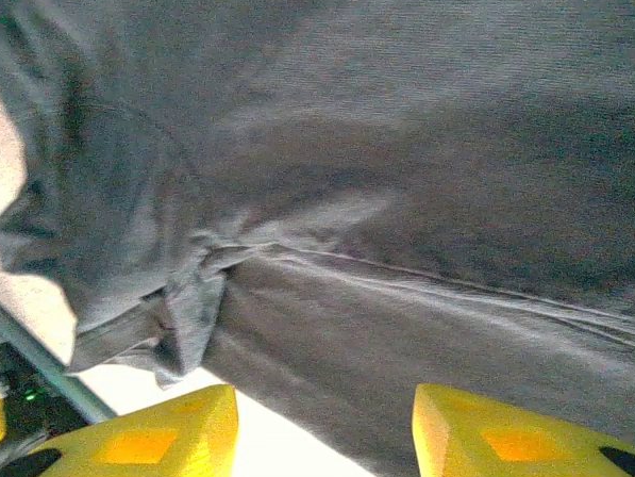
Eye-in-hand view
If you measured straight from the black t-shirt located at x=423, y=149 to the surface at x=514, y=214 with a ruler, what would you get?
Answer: 4.1 cm
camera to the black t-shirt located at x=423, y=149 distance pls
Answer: 16.1 cm
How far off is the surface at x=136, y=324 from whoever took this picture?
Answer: 26.1 cm
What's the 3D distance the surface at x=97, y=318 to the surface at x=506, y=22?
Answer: 25.7 cm
